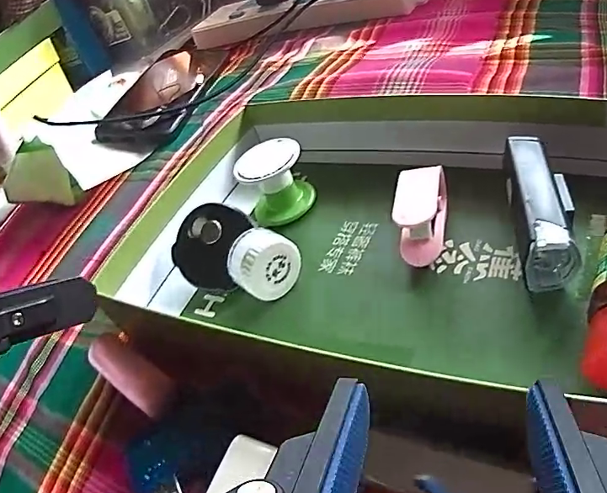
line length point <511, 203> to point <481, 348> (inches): 2.6
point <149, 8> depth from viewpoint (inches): 25.1
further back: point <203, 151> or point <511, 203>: point <203, 151>
